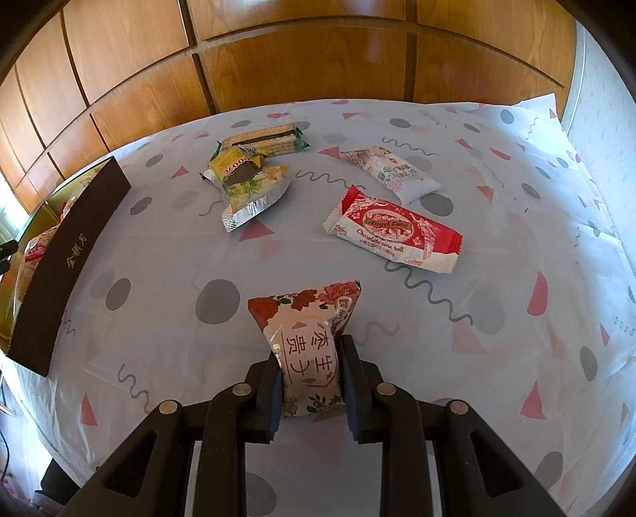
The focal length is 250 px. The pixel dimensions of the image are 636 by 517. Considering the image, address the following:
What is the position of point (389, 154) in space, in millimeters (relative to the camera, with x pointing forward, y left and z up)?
(213, -76, 121)

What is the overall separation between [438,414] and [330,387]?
4.5cm

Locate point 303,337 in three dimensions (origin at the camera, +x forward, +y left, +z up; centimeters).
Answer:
(9.7, 0.4, -2.5)

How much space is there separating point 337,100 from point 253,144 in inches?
8.52

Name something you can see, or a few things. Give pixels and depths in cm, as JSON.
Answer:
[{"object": "patterned tablecloth", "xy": [158, 259], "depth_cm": 17.5}, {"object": "white packet", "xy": [393, 170], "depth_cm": 19.3}, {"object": "wafer packet", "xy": [266, 137], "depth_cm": 23.9}, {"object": "red-and-white chocolate roll packet", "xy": [393, 230], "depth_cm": 15.0}, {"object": "yellow-green packet", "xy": [247, 183], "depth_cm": 17.3}, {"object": "floral snack packet", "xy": [306, 338], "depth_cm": 9.6}]

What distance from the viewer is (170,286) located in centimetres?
15.8

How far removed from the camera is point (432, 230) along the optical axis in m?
0.15

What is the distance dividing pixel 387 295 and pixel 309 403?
0.08 metres

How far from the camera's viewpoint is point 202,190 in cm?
22.2

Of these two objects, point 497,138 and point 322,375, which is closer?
point 322,375

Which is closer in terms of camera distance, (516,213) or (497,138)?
(516,213)

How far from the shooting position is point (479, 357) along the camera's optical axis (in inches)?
4.42

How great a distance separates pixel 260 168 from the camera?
19.0 centimetres

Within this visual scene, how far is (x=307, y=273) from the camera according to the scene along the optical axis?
0.15 m

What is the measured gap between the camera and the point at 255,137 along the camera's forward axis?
9.54 inches

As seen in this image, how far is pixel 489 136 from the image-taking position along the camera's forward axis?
26.9cm

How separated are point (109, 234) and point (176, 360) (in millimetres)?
195

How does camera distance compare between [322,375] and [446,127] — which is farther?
[446,127]
